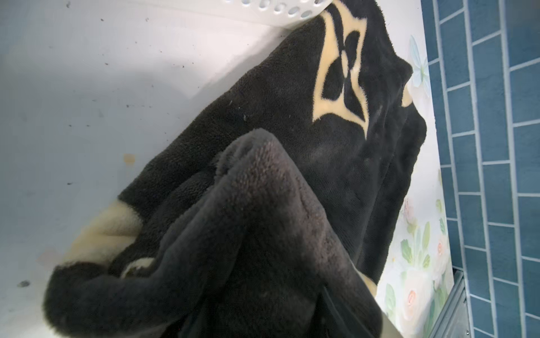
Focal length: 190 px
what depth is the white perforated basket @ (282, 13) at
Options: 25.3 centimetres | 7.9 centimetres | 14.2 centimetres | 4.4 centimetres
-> 14.2 centimetres
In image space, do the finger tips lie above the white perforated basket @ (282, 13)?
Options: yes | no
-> no
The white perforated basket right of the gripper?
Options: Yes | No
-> Yes
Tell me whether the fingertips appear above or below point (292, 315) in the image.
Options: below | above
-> above
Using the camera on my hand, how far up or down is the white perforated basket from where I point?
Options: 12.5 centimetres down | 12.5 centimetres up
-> 12.5 centimetres up
